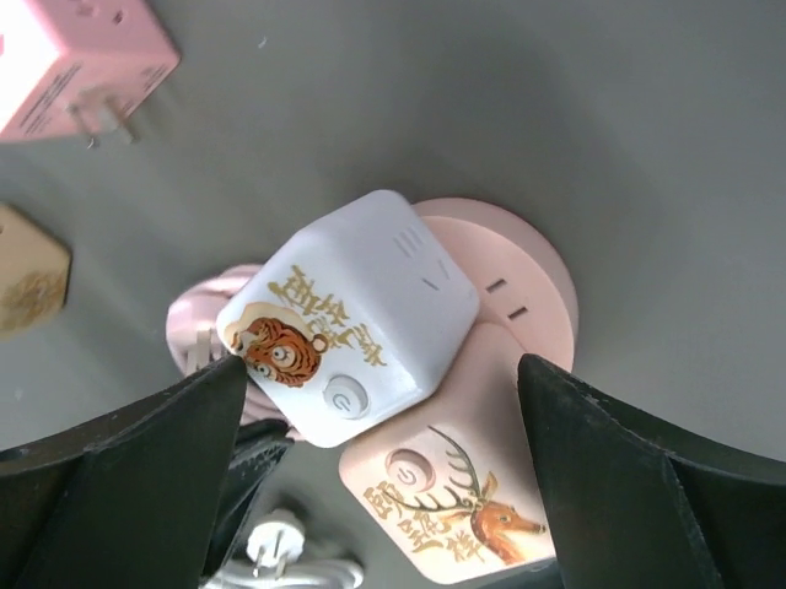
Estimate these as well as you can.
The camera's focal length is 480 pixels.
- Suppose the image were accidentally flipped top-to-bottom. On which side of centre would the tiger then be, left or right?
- Left
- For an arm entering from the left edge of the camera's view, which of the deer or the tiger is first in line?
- The tiger
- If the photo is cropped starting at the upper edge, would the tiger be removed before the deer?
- Yes
